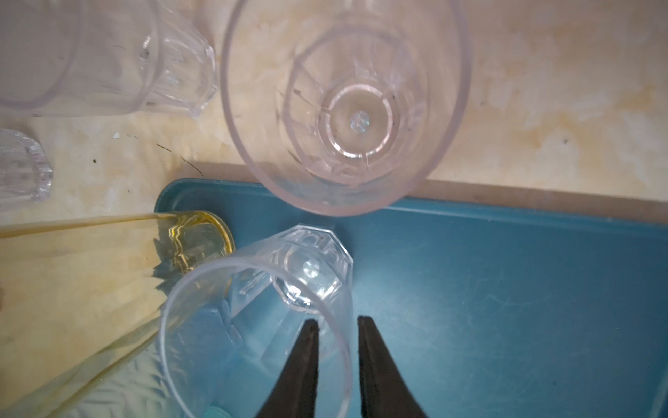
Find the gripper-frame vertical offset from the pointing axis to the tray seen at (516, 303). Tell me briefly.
The gripper should go 4.0 centimetres down.
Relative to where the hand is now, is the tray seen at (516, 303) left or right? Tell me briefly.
Looks like right.
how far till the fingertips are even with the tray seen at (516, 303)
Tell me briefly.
The tray seen at (516, 303): 5.4 centimetres.
